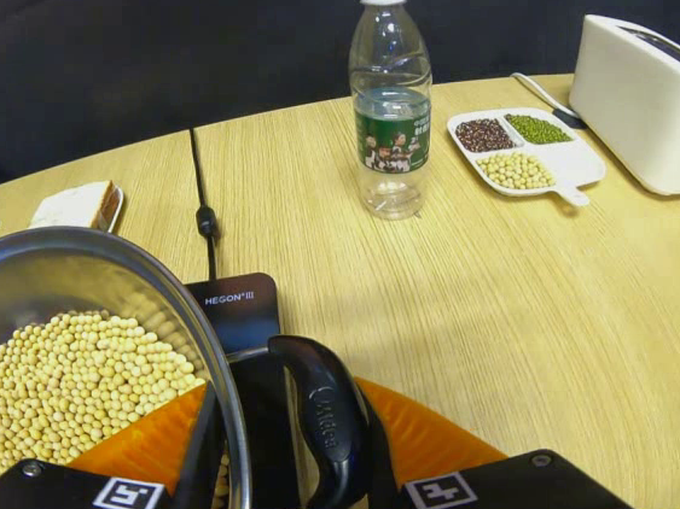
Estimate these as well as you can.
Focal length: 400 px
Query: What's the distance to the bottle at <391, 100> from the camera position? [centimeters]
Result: 24.6 centimeters
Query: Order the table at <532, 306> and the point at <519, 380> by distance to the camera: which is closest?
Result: The point at <519, 380>
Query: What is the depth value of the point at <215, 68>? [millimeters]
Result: 469 millimeters
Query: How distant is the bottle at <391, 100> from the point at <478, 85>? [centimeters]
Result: 34.8 centimeters
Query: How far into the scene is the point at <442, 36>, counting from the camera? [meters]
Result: 0.516 meters
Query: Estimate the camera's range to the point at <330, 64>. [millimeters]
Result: 517 millimeters
